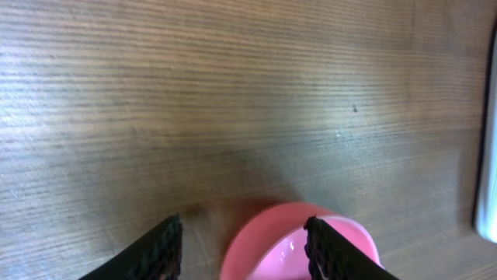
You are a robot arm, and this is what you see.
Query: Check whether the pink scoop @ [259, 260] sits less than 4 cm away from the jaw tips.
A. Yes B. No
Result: A.
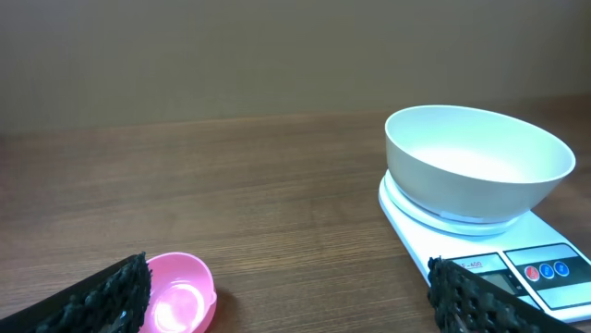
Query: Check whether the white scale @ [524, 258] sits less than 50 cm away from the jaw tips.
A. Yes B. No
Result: A.
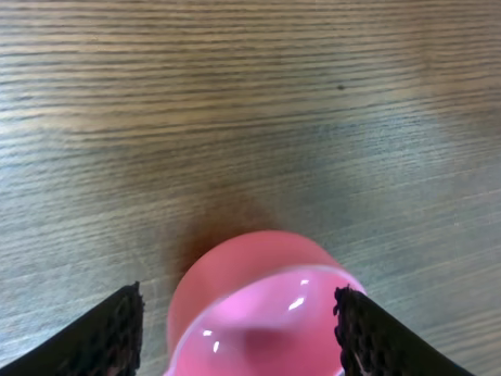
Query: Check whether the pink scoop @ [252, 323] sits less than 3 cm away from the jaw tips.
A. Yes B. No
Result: B.
